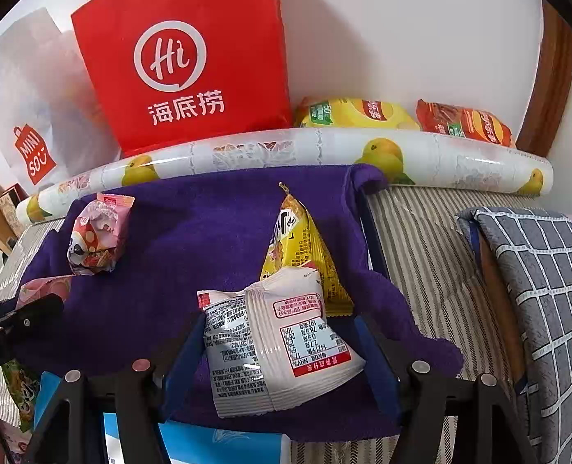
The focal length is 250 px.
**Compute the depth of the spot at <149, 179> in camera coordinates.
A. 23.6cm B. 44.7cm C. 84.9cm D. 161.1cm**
A. 23.6cm

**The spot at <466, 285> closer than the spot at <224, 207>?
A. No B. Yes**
B. Yes

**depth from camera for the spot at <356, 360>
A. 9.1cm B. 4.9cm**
A. 9.1cm

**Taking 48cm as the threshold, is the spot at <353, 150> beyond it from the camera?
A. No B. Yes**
A. No

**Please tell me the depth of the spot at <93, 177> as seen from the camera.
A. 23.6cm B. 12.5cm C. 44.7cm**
A. 23.6cm

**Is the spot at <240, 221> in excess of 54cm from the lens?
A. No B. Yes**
A. No

